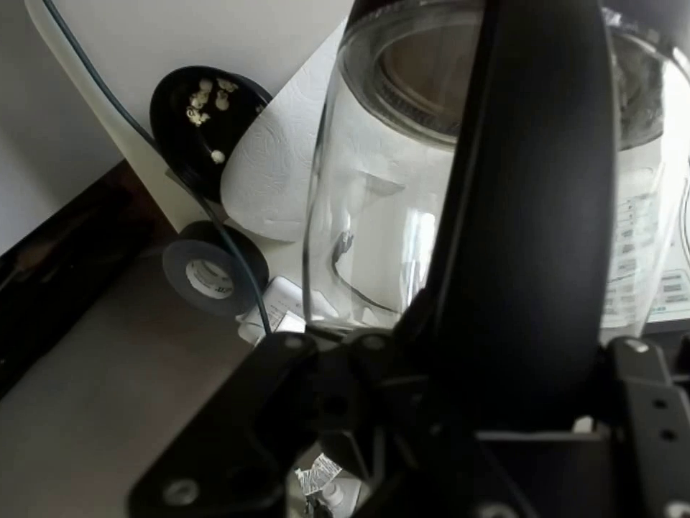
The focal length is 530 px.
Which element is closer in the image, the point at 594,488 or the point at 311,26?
the point at 594,488

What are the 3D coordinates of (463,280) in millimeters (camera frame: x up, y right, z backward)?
(-5, 26, -113)

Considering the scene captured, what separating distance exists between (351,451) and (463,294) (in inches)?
1.68

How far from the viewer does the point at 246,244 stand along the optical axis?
78.1cm

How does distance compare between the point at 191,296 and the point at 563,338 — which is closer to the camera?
the point at 563,338

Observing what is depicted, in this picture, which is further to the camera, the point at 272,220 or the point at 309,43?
the point at 272,220

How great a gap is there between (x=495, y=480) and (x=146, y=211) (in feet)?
6.743

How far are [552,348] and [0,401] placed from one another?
1.737 meters

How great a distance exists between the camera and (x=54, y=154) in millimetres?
1265

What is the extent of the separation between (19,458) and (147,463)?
40.3cm

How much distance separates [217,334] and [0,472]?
0.566 metres

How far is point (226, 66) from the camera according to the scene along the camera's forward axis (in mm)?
615

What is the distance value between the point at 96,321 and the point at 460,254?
5.646 ft

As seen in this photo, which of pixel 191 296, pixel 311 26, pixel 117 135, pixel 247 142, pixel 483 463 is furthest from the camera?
pixel 191 296

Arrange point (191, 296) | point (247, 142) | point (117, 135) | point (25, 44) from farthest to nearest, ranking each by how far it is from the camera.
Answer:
1. point (25, 44)
2. point (191, 296)
3. point (117, 135)
4. point (247, 142)

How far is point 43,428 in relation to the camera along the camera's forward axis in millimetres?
1313

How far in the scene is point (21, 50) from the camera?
1.160 meters

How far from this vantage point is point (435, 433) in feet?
0.287

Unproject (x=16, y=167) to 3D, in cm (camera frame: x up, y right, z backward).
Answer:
(19.9, -71.8, -118.0)

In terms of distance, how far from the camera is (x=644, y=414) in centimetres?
9.1

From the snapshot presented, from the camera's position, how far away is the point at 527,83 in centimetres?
11.6

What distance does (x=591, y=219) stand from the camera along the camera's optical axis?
11.2 centimetres

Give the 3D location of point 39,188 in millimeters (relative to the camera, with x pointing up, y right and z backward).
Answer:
(163, -699, -1237)
